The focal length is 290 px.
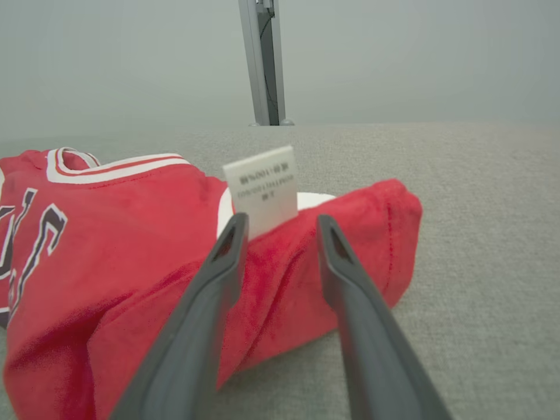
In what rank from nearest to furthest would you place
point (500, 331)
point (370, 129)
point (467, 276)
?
point (500, 331), point (467, 276), point (370, 129)

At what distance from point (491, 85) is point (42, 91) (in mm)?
1113

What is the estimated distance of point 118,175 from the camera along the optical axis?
0.230 m

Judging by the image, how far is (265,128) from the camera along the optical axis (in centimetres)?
39.0

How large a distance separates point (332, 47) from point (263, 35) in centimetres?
15.6

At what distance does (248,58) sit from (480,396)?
725 millimetres

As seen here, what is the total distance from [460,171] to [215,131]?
0.294 m

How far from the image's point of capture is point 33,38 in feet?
2.281

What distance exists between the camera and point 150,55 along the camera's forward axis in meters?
0.692

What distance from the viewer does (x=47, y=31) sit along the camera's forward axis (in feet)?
2.246

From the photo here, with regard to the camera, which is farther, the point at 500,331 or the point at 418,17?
the point at 418,17

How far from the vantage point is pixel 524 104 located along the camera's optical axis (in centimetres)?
65.5

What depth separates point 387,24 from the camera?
611mm

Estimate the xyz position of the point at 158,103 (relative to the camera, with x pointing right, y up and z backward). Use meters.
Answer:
(-0.308, 0.271, -0.755)

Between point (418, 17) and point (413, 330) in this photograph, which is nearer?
point (413, 330)

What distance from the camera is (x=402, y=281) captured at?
0.476 ft

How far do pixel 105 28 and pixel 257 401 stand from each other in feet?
2.725

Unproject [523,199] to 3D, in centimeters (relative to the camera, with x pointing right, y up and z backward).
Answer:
(19.5, 0.9, -22.0)

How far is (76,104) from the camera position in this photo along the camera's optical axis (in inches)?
30.66

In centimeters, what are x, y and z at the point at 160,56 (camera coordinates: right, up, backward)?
(-27.6, 35.5, -69.2)

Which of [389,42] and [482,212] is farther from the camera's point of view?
[389,42]

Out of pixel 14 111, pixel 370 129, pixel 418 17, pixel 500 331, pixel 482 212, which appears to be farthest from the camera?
pixel 14 111

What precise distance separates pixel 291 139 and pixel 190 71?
485 mm
